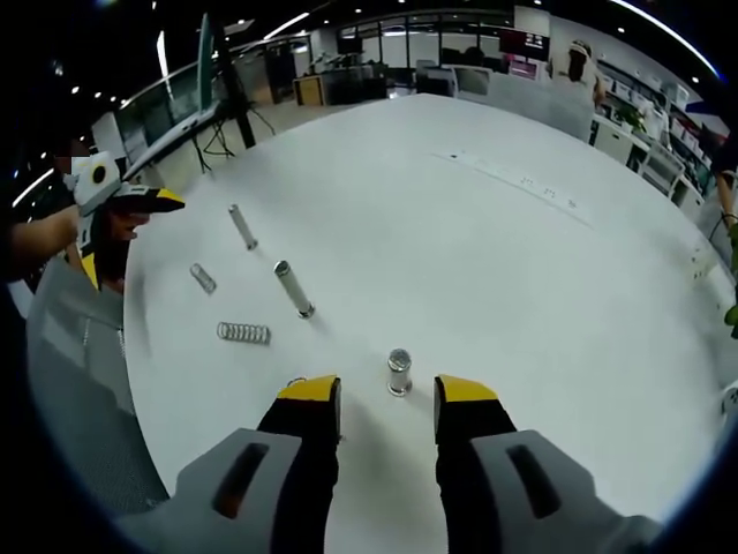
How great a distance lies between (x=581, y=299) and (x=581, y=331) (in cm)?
3.9

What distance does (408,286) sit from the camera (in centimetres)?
21.1

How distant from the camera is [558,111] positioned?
1.942 ft

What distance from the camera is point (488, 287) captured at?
203 millimetres

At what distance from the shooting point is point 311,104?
413.0cm

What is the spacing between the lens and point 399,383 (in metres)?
0.139

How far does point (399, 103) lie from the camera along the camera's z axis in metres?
0.736

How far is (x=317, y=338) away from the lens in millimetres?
184

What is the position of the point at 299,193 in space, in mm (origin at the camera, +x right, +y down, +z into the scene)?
(-117, -117, 333)

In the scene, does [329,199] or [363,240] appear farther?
[329,199]

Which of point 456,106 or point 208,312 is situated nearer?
point 208,312

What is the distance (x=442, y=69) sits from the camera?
11.022 ft

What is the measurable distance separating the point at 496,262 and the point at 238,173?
1.661ft

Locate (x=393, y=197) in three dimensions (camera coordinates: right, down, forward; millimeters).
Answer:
(19, -96, 303)

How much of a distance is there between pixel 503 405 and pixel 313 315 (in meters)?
0.165

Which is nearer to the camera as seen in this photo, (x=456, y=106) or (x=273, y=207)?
(x=273, y=207)

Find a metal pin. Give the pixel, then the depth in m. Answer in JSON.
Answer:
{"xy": [399, 372], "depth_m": 0.116}

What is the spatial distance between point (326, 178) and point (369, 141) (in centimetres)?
17.0
